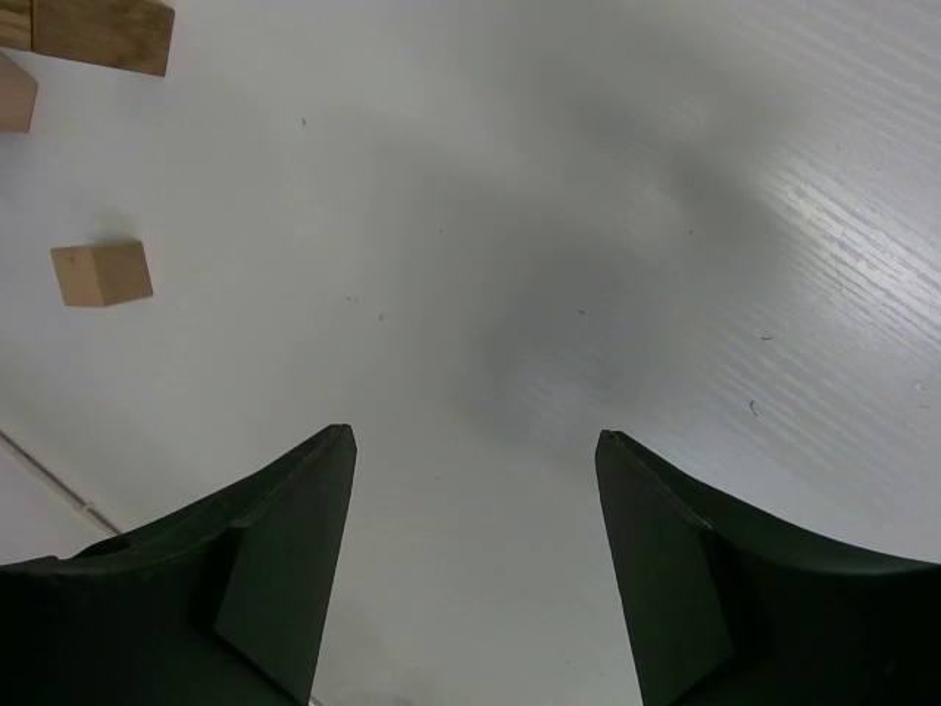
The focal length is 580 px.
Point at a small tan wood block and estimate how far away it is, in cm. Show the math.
Position in the image: (99, 275)
Edges: (99, 244), (105, 304)
Size in pixels = sqrt((105 - 99)^2 + (304 - 244)^2) = 60 px
Real size: about 3.0 cm
Depth = focal length * real size / size in pixels = 580 * 3.0 / 60 = 29.0 cm
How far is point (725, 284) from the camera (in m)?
0.209
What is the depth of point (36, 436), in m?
0.389
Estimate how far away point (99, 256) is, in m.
0.283
